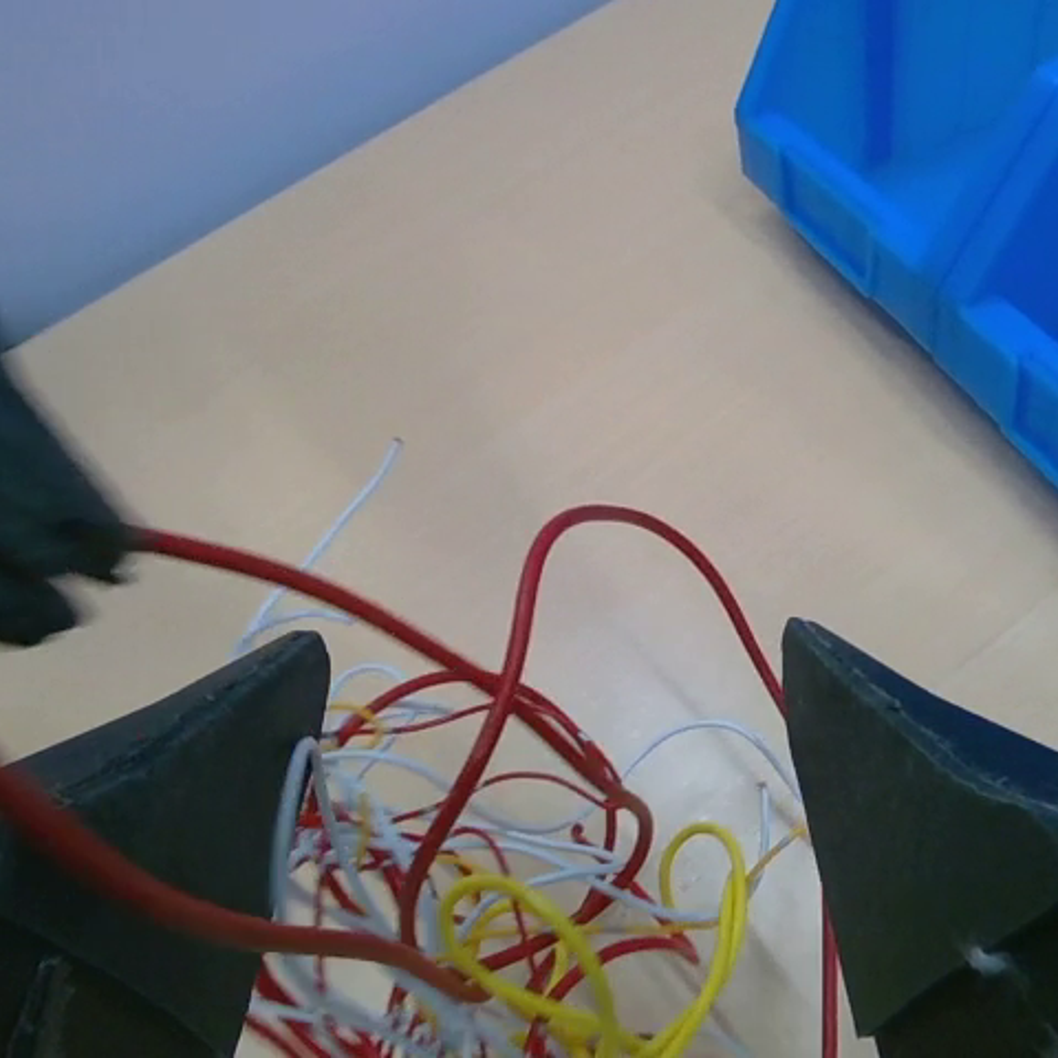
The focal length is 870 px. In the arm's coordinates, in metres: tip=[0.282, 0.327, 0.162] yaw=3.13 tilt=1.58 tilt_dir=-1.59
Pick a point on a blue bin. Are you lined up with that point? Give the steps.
Blue bin: pixel (1045, 177)
Where the gripper would land if it went straight down: (676, 901)
Error right in the image ≈ 0.139 m
Error up in the image ≈ 0.161 m
Image right, in the arm's axes = (cos(yaw), sin(yaw)) = (cos(3.13), sin(3.13)) = (-1.000, 0.012)
Image up, in the arm's axes = (-sin(yaw), cos(yaw)) = (-0.012, -1.000)
Move = error right × image right + error up × image up = 0.139 × (-1.000, 0.012) + 0.161 × (-0.012, -1.000) = (-0.141, -0.159) m
New position = tip + move = (0.282, 0.327) + (-0.141, -0.159) = (0.141, 0.168) m
Length of the move = √((-0.141)² + (-0.159)²) = 0.213 m
Lined up (within 0.02 m)? 0.213 ≥ 0.02, so no
